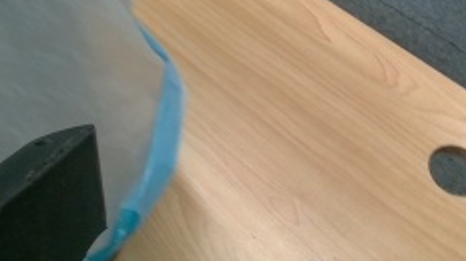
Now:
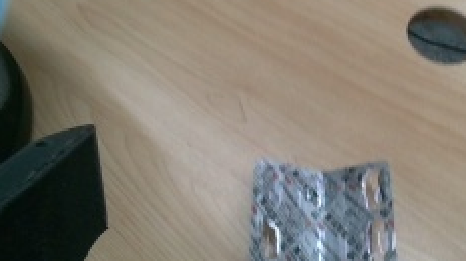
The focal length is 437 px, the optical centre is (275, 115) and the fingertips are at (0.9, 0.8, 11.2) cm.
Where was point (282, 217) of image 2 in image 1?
out of view
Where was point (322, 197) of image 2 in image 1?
out of view
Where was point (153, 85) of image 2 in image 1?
[228, 183]
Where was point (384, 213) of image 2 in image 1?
out of view
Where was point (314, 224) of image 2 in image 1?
out of view
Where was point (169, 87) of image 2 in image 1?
[240, 186]
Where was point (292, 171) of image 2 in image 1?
out of view
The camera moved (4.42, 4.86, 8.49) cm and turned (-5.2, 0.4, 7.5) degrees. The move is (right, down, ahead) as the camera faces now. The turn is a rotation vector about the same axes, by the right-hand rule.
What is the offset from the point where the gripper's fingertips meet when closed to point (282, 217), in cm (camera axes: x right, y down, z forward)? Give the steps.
In image 1: out of view, so can't triangulate
Depth: about 23.2 cm
Right of the camera = (x - centre x) * depth / focal length = (282 - 275) * 23.2 / 437 = 0.4 cm
Down from the camera = (y - centre y) * depth / focal length = (217 - 115) * 23.2 / 437 = 5.4 cm
From the fingertips = (right, down, depth) - fingertips = (0.4, 5.4, 23.2) - (0.9, 0.8, 11.2) = (-0.5, 4.6, 12.0) cm
Between the fingers? no
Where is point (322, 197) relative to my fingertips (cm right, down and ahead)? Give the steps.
In image 1: out of view, so can't triangulate
Depth: about 24.8 cm
Right of the camera = (x - centre x) * depth / focal length = (322 - 275) * 24.8 / 437 = 2.7 cm
Down from the camera = (y - centre y) * depth / focal length = (197 - 115) * 24.8 / 437 = 4.7 cm
From the fingertips = (right, down, depth) - fingertips = (2.7, 4.7, 24.8) - (0.9, 0.8, 11.2) = (1.8, 3.9, 13.6) cm
Between the fingers? no
